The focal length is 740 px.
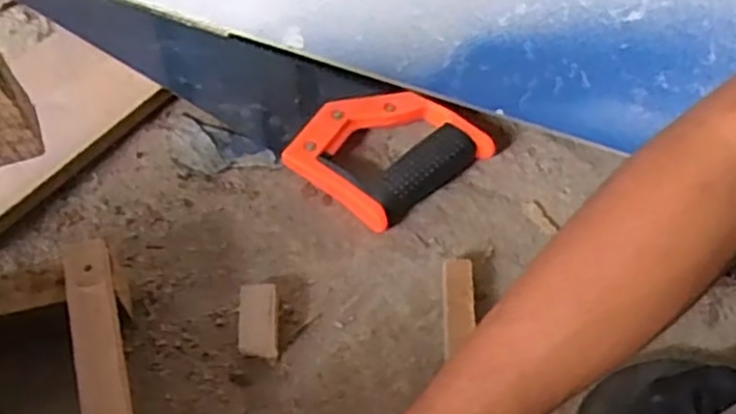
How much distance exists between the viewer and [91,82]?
593 mm

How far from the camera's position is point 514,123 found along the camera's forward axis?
0.615 m

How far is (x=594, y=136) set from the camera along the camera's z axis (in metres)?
0.599

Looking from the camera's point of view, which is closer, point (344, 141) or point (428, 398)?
point (428, 398)

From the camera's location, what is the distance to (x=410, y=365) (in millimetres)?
509

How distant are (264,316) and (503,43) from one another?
0.315 metres

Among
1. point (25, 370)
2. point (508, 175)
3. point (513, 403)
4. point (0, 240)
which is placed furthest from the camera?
point (508, 175)

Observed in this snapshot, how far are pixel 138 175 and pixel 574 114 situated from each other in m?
0.354

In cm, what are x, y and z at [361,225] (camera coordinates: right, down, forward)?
(-0.5, 1.5, 56.6)

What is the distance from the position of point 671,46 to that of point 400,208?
287mm

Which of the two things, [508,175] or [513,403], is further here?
[508,175]

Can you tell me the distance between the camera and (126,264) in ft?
1.771

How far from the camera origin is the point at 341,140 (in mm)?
594

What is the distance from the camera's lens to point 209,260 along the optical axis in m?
0.543

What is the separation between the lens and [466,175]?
603 millimetres

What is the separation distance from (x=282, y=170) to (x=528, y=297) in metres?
0.274

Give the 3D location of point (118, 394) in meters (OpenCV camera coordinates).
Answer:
(-0.149, 0.113, 0.431)

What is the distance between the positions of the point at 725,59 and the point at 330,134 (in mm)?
343

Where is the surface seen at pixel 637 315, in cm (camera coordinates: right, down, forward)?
(13.3, 5.4, 36.1)

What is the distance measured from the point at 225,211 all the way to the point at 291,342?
0.122m

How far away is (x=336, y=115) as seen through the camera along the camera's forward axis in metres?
0.597

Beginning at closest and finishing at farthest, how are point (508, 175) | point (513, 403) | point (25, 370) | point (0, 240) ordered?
point (513, 403), point (25, 370), point (0, 240), point (508, 175)

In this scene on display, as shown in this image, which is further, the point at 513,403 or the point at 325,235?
the point at 325,235
